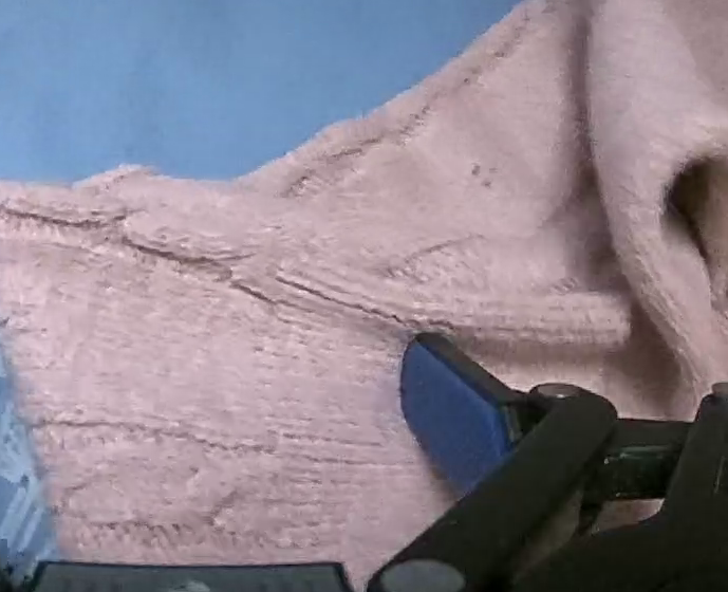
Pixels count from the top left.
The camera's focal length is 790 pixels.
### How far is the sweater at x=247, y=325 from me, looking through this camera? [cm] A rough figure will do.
15 cm.

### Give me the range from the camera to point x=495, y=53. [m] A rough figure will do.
0.22 m.

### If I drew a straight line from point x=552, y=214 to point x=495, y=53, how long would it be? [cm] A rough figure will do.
6 cm.

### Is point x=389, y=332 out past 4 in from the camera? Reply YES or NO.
YES.

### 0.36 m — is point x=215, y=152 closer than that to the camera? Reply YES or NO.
YES.

